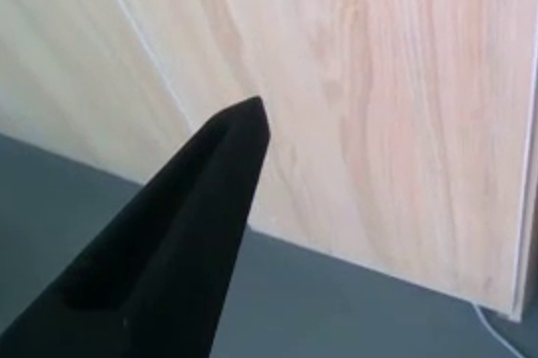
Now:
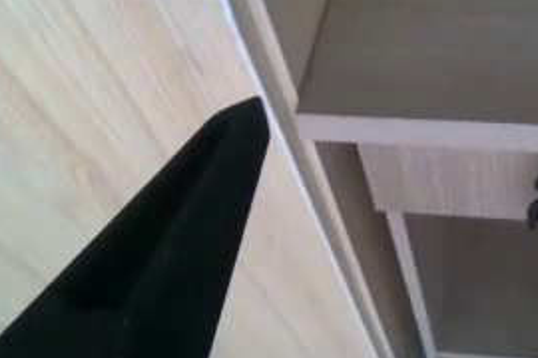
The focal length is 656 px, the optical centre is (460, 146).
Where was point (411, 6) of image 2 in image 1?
out of view
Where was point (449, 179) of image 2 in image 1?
out of view
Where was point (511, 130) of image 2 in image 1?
out of view
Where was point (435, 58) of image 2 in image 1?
out of view
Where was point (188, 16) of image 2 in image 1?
out of view
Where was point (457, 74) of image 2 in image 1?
out of view
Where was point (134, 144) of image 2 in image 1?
out of view
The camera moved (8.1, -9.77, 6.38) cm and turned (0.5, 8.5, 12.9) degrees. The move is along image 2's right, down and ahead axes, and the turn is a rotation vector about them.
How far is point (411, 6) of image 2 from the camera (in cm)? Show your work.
In image 1: out of view, so can't triangulate
Depth by eye ≈ 47.4 cm
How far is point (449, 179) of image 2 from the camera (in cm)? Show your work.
In image 1: out of view, so can't triangulate
Depth by eye ≈ 49.0 cm
